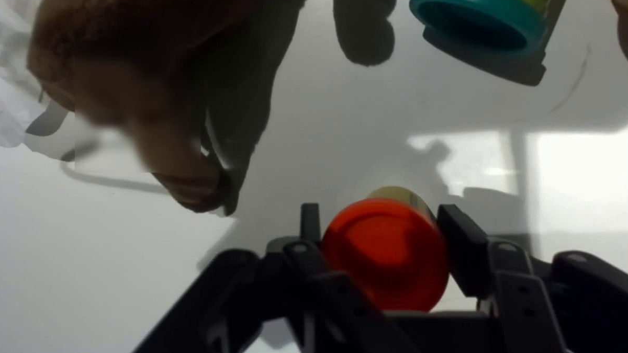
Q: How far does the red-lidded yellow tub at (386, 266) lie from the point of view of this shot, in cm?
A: I'd say 14.4 cm.
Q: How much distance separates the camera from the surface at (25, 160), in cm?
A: I'd say 28.3 cm.
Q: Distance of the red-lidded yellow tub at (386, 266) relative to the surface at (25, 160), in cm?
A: Straight line: 28.3 cm.
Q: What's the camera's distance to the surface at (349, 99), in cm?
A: The depth is 19.8 cm.
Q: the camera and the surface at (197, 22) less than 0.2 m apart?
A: Yep.
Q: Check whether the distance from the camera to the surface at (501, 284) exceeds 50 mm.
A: Yep.
